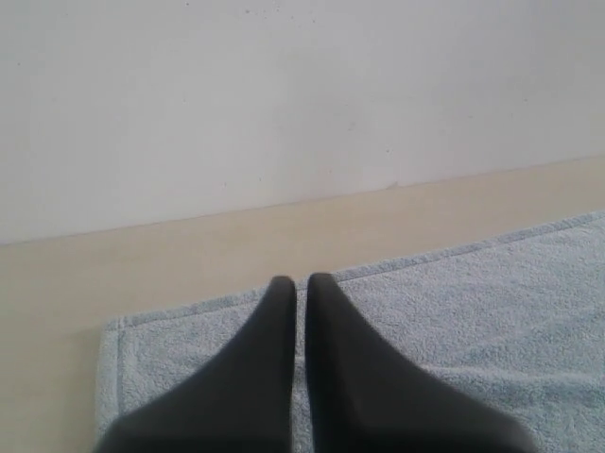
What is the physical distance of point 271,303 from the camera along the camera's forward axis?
9.8cm

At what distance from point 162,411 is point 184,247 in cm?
56.5

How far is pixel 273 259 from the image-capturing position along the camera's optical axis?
56.8cm

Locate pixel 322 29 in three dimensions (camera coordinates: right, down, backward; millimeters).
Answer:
(30, -236, -626)

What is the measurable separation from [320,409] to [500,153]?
790mm

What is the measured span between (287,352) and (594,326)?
452 millimetres

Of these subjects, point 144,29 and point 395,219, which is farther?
point 395,219

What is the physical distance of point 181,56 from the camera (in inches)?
23.33

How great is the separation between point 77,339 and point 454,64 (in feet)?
2.004

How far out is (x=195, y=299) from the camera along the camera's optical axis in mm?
499

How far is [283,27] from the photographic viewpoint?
611 millimetres

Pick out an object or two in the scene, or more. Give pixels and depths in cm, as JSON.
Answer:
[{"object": "towel", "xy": [491, 301], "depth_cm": 47.3}]

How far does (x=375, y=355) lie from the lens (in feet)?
0.253

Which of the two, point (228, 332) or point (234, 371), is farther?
point (228, 332)

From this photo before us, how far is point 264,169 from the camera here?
688 millimetres

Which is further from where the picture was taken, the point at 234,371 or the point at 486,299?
the point at 486,299

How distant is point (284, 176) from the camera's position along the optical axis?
70.2cm

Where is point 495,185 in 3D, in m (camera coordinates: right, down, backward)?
(0.313, -0.032, -0.750)
